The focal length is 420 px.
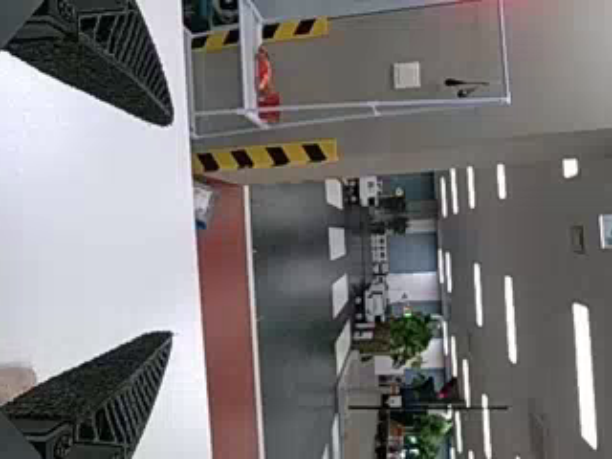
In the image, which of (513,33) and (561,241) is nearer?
(513,33)

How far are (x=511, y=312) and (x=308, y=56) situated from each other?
5.115 m

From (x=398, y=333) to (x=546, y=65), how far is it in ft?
24.118

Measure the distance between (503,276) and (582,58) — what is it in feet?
16.412

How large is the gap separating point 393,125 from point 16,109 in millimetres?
1828

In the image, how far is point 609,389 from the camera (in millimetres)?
3146

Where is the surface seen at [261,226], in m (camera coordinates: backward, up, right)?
(-3.433, 0.024, -0.358)

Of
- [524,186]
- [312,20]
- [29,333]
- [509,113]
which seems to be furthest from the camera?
[524,186]

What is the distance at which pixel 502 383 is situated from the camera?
665.4 centimetres

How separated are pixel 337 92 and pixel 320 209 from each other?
3.993 m

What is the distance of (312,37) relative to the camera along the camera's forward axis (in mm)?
2068

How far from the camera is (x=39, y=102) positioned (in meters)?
0.320

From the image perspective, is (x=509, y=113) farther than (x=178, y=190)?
Yes

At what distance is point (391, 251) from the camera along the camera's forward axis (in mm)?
9089

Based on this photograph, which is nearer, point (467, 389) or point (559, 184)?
point (559, 184)

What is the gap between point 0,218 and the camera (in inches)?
11.31

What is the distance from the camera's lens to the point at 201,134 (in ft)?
7.036

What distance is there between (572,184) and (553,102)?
222.4 centimetres

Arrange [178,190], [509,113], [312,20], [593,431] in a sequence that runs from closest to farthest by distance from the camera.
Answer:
[178,190], [509,113], [312,20], [593,431]

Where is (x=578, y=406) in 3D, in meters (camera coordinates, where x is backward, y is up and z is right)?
(-3.738, -1.691, 2.600)

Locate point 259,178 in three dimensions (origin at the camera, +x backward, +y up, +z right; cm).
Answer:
(-259.6, 31.4, -28.3)

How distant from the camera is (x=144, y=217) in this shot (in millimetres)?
441

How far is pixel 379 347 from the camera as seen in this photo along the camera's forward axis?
837.1cm
